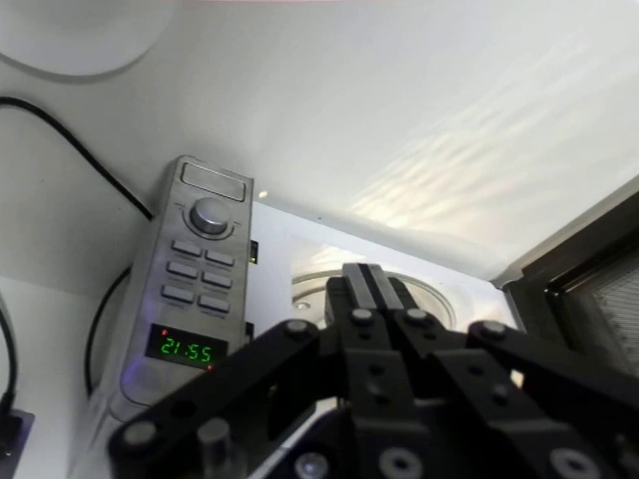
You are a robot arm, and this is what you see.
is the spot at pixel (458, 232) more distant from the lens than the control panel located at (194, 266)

Yes.

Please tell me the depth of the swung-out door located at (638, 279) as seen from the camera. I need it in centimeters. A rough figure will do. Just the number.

48

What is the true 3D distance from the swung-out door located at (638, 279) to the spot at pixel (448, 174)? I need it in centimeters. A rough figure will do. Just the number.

21

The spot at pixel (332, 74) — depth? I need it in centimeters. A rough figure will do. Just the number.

38

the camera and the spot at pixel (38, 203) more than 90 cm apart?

No.

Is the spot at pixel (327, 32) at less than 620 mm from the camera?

Yes.

